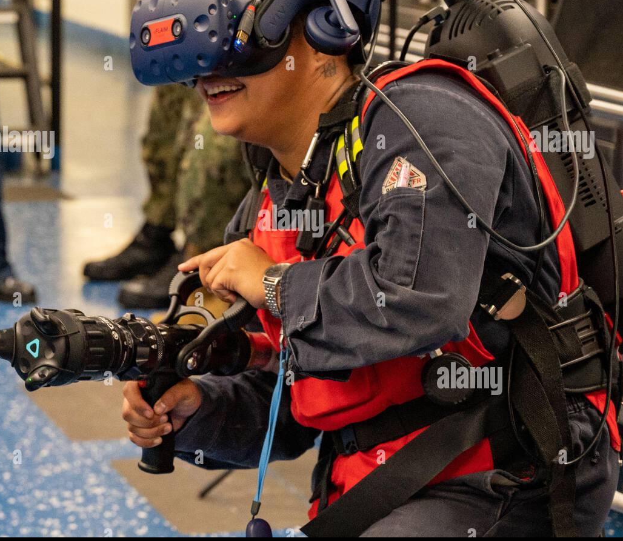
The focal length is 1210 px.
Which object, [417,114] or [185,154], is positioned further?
[185,154]

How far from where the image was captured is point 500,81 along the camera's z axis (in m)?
1.77

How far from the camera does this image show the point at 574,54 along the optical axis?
3272mm

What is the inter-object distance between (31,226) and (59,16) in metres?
1.53

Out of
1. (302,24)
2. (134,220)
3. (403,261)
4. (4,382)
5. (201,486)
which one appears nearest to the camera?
(403,261)

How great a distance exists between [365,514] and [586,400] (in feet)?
1.20

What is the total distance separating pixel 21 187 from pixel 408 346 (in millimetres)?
5070

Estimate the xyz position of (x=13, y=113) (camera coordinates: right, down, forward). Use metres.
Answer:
(-2.05, -1.08, 8.22)

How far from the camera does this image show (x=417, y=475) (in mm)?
1715

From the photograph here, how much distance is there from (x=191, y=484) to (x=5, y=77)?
3.80m

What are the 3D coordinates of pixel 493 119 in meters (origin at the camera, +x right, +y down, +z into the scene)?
(0.25, -0.21, 1.64)

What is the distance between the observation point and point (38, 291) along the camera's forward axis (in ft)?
15.6

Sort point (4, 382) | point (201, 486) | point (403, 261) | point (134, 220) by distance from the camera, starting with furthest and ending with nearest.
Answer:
point (134, 220) → point (4, 382) → point (201, 486) → point (403, 261)

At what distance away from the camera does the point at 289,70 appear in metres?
1.84

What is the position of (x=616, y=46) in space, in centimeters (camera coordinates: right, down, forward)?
(79, -58, 314)

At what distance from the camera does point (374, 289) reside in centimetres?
156

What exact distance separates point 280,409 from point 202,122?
7.18 feet

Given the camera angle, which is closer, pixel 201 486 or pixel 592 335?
pixel 592 335

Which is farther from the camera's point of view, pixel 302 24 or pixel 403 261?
pixel 302 24

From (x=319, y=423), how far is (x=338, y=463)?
107 mm

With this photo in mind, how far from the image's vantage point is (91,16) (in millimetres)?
11666

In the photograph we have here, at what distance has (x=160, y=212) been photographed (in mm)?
4971

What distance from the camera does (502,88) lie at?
1773mm
